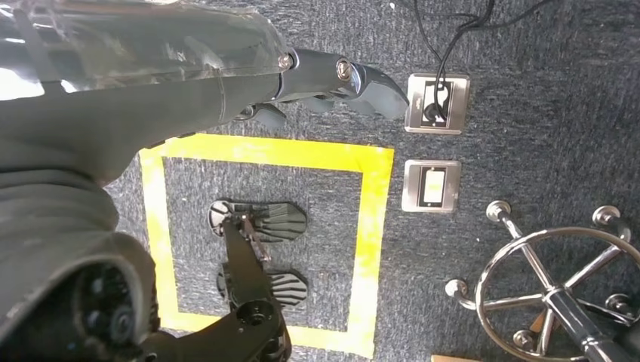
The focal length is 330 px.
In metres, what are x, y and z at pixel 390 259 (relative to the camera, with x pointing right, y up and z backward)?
(0.168, -0.181, -0.781)

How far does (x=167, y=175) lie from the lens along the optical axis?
0.782 m

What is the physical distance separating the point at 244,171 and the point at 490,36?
0.579 metres

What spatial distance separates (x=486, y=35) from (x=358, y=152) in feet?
1.099

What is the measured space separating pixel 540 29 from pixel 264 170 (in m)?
0.619

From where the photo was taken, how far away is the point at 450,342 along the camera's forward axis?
0.833 meters

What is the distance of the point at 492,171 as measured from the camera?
69.6cm

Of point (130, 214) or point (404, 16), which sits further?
point (130, 214)

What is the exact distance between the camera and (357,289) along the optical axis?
0.816 meters

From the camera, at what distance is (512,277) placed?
2.506 ft

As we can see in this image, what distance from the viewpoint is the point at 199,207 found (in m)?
0.798

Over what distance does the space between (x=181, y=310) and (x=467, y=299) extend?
749 mm

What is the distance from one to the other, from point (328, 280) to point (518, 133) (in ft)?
1.774

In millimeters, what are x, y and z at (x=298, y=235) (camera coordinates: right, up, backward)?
(-52, -125, -783)

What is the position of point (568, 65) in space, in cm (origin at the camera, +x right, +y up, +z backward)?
(47.9, 22.6, -62.3)

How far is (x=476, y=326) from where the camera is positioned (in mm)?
811

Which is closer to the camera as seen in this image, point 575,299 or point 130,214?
point 575,299

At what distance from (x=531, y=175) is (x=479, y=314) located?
0.312 metres

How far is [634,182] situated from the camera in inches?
26.44

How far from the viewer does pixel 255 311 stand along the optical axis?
1.428 feet
